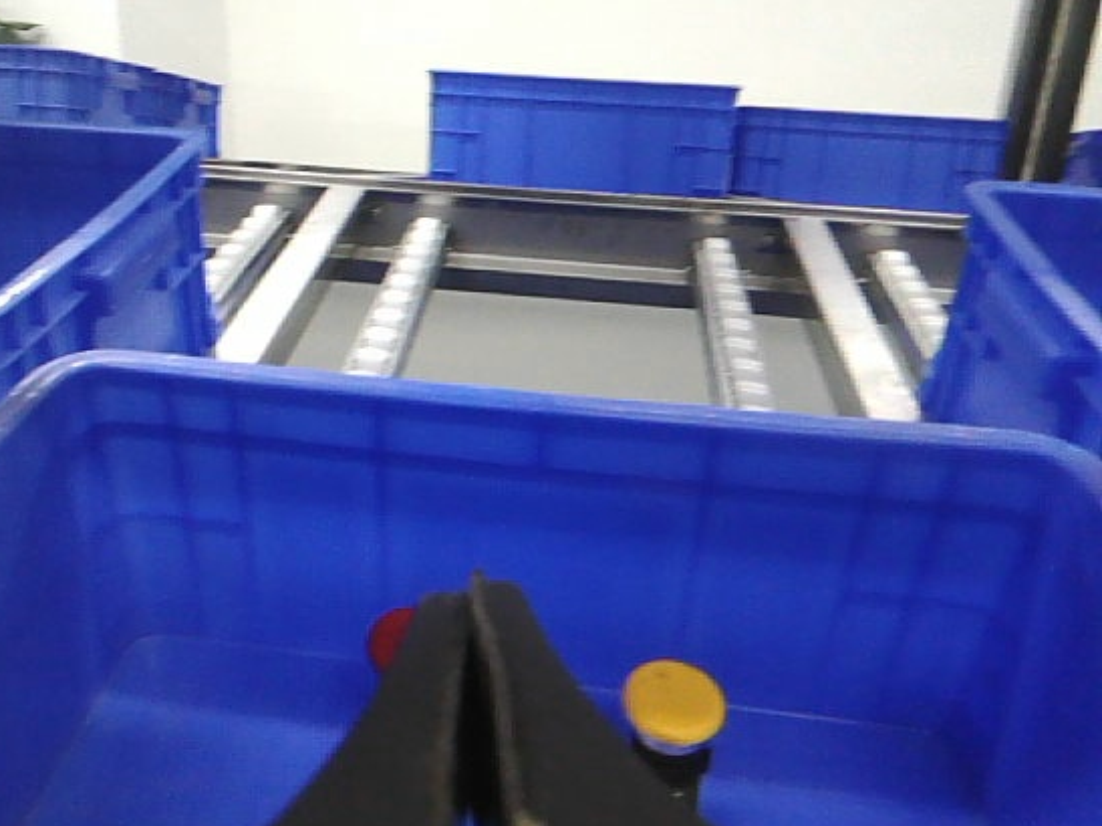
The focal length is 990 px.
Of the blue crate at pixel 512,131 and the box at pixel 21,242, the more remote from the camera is the blue crate.
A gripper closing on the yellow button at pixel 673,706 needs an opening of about 38 mm.
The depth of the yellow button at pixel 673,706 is 381 mm.
